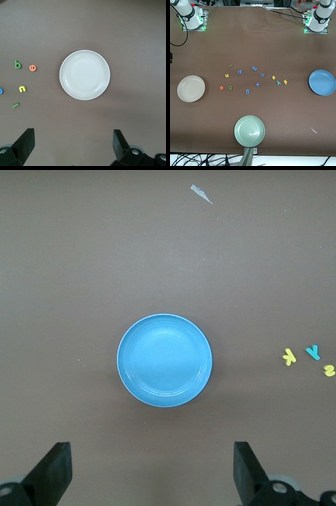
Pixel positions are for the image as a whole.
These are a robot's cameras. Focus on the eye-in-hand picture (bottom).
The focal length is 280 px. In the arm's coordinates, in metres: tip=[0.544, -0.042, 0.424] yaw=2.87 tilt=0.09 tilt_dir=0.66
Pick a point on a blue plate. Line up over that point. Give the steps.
Blue plate: pixel (164, 360)
Where the gripper would land: (176, 340)
Offset right in the picture ≈ -0.027 m
Offset up in the picture ≈ -0.042 m
Picture right, in the arm's axes = (cos(yaw), sin(yaw)) = (cos(2.87), sin(2.87)) = (-0.963, 0.268)
Picture up, in the arm's axes = (-sin(yaw), cos(yaw)) = (-0.268, -0.963)
Move = offset right * picture right + offset up * picture up = -0.027 * (-0.963, 0.268) + (-0.042) * (-0.268, -0.963) = (0.037, 0.033) m
Target = tip + move = (0.544, -0.042) + (0.037, 0.033) = (0.581, -0.009) m
Distance to move = sqrt(0.037^2 + 0.033^2) = 0.050 m
Lined up already (within 0.02 m)? 0.050 >= 0.02, so no
